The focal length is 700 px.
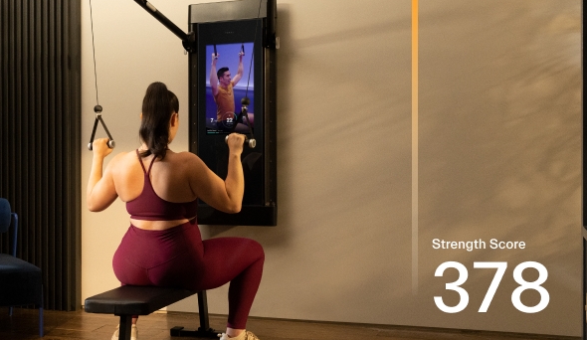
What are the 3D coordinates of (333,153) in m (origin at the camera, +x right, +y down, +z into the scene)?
(0.24, -0.10, 4.16)

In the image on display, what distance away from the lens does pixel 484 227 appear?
3961mm

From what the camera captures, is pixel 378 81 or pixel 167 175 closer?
pixel 167 175

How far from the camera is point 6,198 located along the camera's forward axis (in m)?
4.63

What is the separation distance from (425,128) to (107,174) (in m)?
1.84

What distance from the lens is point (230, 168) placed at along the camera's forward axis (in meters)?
3.16

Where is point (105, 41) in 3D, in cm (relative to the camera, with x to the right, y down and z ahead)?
(-123, -84, 451)

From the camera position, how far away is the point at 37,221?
456 centimetres

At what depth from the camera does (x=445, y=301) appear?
4.03m

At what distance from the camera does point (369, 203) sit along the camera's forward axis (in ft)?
13.5

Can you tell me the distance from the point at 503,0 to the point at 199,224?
7.25ft

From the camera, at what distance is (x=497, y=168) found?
393 centimetres

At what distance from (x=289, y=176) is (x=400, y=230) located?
2.41ft

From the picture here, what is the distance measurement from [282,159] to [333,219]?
1.57 ft

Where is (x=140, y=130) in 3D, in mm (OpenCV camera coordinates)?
(-674, -173, 3055)

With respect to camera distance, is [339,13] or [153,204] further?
[339,13]

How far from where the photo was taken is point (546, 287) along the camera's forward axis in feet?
12.8

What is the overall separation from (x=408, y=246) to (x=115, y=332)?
1.69 meters

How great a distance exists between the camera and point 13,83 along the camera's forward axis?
4.59 meters

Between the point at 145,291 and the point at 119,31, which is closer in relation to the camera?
the point at 145,291

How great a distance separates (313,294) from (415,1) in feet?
5.99
